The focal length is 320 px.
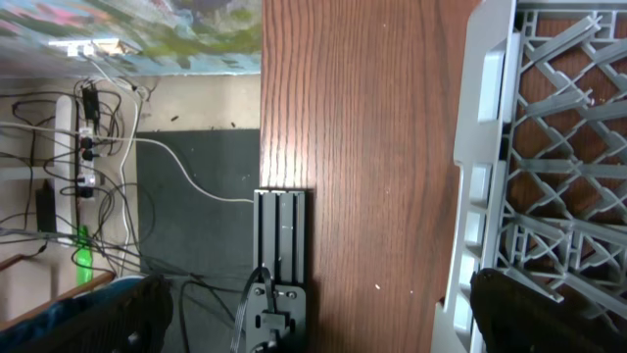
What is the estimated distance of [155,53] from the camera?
3.387ft

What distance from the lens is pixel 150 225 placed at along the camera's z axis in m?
1.375

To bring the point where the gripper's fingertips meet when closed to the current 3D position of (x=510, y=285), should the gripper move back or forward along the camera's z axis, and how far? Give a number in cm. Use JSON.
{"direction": "back", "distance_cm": 1.7}

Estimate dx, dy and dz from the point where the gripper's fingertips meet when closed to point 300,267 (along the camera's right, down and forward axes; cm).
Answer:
(-1.7, 6.7, 26.1)

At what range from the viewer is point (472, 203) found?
0.273 m

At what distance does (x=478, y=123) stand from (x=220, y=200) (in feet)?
3.857

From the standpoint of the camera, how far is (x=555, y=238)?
306 millimetres

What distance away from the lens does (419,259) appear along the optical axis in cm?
35.1

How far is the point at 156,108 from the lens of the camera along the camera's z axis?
53.37 inches

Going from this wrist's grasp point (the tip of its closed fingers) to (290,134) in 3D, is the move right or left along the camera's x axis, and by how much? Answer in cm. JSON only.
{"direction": "left", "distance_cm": 2.9}

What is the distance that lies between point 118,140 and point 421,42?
56.36 inches

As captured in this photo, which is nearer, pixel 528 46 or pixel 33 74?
pixel 528 46

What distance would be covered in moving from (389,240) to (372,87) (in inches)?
6.73

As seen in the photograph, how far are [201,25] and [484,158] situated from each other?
2.614ft

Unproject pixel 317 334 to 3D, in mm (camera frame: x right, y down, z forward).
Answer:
(2, 187, 377)

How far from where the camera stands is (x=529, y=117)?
1.035 feet

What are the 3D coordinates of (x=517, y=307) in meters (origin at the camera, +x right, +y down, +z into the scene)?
(0.046, 0.030, 0.072)

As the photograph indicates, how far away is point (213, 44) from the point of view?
3.092 feet

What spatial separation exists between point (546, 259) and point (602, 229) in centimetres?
5.5

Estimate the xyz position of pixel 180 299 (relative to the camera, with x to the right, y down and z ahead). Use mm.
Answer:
(-580, 524, 1358)

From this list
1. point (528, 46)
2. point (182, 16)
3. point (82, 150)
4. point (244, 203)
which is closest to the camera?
point (528, 46)

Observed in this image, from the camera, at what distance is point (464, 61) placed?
12.88 inches

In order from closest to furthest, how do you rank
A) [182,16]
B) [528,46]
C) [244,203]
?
1. [528,46]
2. [182,16]
3. [244,203]

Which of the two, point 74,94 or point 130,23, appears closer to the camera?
point 130,23

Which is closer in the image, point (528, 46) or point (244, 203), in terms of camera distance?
point (528, 46)

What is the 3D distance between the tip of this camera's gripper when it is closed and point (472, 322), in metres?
0.244

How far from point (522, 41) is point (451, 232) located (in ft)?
0.664
